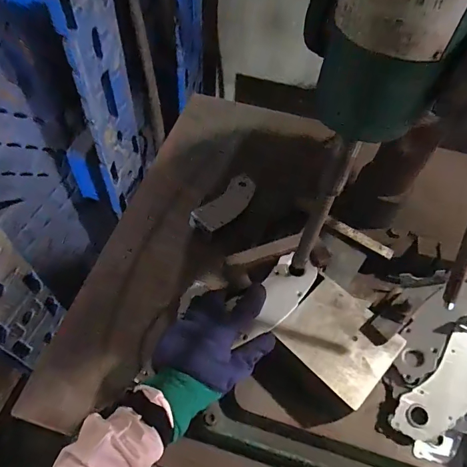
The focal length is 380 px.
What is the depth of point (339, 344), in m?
0.476
